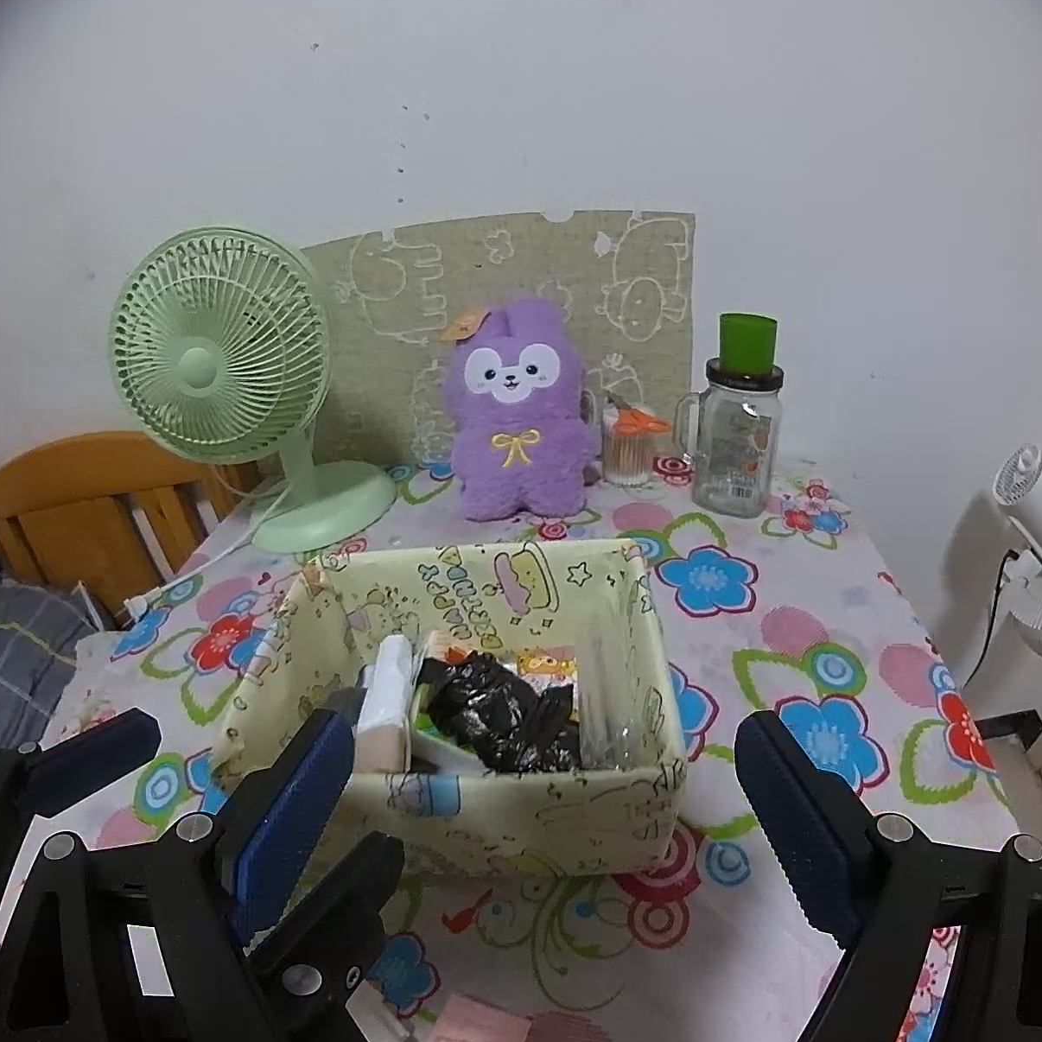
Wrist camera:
Prompt: Sweeping across the picture rightward, which of the green desk fan or the green lid gets touched first?
Response: the green desk fan

Prompt: In a left-right flipped copy of this picture, which side would the purple plush bunny be on relative to the green lid, left or right?
Response: right

Prompt: Which one would leave less free room on a small plate if set down on it, the purple plush bunny or the green lid?
Response: the purple plush bunny

Prompt: Suppose a sound pulse were emitted from the camera. Which would it hit later, the purple plush bunny or the green desk fan?
Response: the purple plush bunny

Prompt: From the camera's view, which side of the purple plush bunny should you push, right or left, to slide it away from the green desk fan?
Response: left

